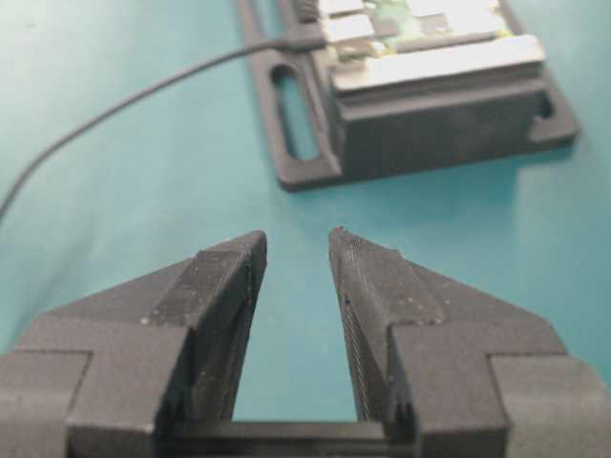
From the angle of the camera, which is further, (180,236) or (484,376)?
(180,236)

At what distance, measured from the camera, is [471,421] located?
2.64 inches

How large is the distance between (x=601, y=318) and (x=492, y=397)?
0.198 meters

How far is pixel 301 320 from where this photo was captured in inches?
10.29

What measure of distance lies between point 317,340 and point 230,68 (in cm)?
16.3

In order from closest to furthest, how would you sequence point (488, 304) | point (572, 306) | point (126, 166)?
1. point (488, 304)
2. point (572, 306)
3. point (126, 166)

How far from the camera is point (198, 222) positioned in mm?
288

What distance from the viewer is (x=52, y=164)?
0.307 m

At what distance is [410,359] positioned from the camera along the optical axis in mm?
77

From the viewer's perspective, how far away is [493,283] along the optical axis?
254 millimetres

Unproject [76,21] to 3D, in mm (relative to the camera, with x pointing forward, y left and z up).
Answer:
(347, 126, 121)

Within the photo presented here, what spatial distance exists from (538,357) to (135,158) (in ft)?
0.861

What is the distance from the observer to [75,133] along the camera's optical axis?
29.3 centimetres

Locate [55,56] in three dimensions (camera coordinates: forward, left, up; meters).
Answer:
(0.335, 0.133, 0.098)

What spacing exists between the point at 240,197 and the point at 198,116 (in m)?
0.057

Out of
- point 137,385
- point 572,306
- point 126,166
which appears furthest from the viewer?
point 126,166

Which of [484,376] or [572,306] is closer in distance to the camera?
[484,376]

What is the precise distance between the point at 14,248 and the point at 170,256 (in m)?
0.075

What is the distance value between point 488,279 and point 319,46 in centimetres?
13.5

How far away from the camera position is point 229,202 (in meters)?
0.293

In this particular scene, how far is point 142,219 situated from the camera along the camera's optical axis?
0.291m

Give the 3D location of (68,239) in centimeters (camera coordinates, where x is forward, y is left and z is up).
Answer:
(28.8, 10.8, 0.0)

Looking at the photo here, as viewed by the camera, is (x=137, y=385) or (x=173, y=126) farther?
(x=173, y=126)
